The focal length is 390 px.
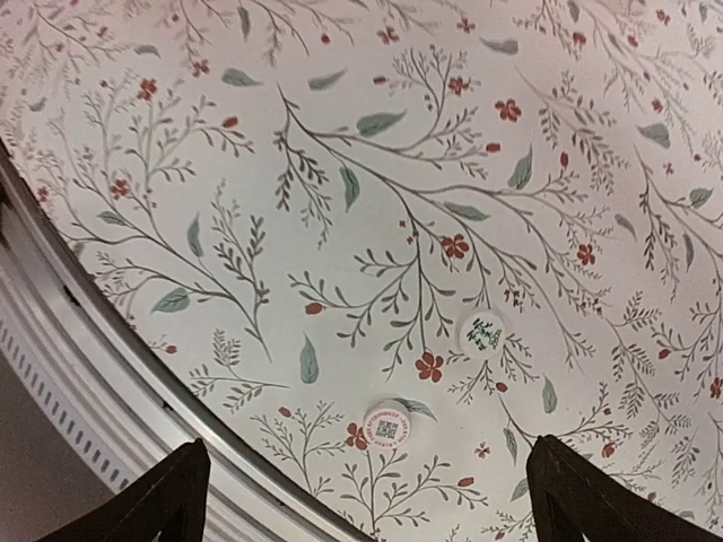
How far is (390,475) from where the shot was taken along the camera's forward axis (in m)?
0.225

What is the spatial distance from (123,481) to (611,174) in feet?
1.410

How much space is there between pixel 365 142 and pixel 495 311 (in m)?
0.128

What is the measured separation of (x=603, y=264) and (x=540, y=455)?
17.8 centimetres

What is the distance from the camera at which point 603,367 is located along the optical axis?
0.217 m

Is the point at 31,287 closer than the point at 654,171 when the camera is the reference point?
No

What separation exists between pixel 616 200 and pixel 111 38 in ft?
1.341

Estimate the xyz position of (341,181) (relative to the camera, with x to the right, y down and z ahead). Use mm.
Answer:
(-13, -52, 226)

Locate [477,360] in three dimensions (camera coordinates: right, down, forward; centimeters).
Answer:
(6.9, 5.5, 22.1)

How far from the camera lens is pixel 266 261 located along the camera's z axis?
22.8 cm

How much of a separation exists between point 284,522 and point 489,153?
11.20 inches

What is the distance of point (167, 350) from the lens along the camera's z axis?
9.15 inches

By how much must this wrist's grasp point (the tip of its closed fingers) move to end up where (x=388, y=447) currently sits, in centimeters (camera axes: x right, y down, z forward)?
(1.4, 6.0, 13.0)

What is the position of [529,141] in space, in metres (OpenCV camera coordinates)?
(0.105, -0.080, 0.219)

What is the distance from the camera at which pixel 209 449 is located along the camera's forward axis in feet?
0.759

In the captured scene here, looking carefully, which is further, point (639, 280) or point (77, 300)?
point (77, 300)

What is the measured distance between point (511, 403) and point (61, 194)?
1.193 ft

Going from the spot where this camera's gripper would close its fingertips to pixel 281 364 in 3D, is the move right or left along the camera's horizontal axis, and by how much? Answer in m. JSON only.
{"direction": "left", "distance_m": 0.051}

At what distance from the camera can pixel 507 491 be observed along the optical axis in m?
0.221

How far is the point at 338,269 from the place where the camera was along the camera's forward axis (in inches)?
8.90

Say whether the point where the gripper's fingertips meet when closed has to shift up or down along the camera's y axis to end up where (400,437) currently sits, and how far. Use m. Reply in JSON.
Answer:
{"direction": "down", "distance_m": 0.053}

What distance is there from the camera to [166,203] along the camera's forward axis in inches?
9.13

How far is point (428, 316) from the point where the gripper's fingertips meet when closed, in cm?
13.7

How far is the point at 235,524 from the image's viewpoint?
0.757ft
